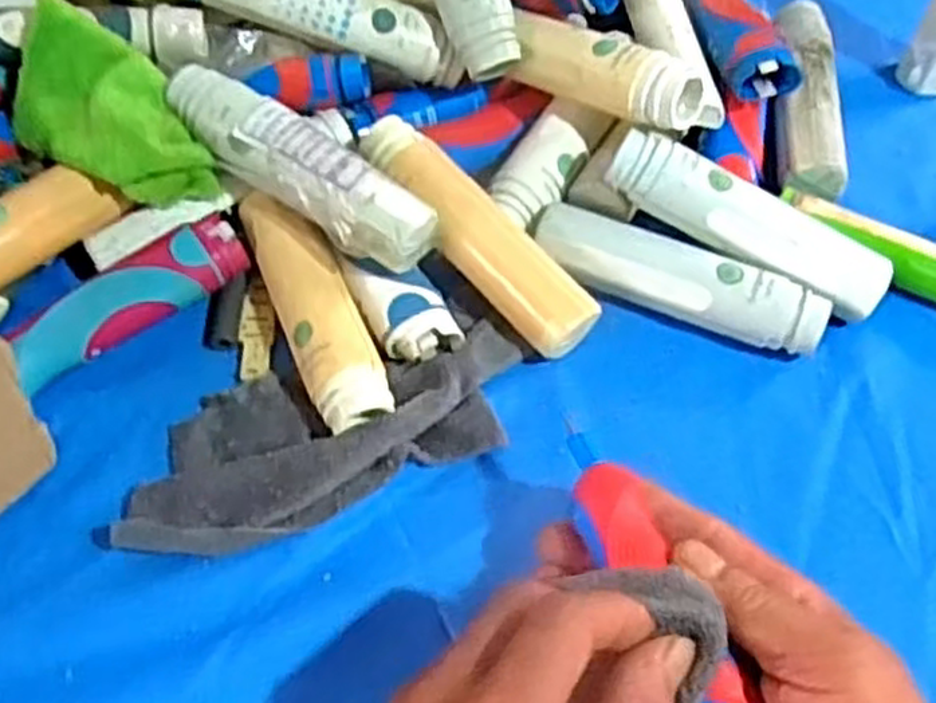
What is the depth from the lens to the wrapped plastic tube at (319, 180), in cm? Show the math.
Opposite edges: (171, 78), (427, 253)
Actual size across the view ≈ 14.5 cm
Size in pixels = sqrt((427 - 171)^2 + (253 - 78)^2) = 310 px
Focal length ≈ 960 px
Depth = focal length * actual size / size in pixels = 960 * 14.5 / 310 = 44.9 cm
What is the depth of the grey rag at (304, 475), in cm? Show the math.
Opposite edges: (109, 530), (488, 402)
Actual size across the view ≈ 17.5 cm
Size in pixels = sqrt((488 - 109)^2 + (530 - 402)^2) = 400 px
Depth = focal length * actual size / size in pixels = 960 * 17.5 / 400 = 42.0 cm
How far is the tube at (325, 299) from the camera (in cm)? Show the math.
Opposite edges: (261, 193), (359, 424)
Actual size across the view ≈ 11.7 cm
Size in pixels = sqrt((359 - 261)^2 + (424 - 193)^2) = 251 px
Depth = focal length * actual size / size in pixels = 960 * 11.7 / 251 = 44.7 cm
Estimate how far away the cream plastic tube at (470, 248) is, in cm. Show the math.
Opposite edges: (368, 129), (581, 341)
Actual size across the view ≈ 14.2 cm
Size in pixels = sqrt((581 - 368)^2 + (341 - 129)^2) = 301 px
Depth = focal length * actual size / size in pixels = 960 * 14.2 / 301 = 45.3 cm
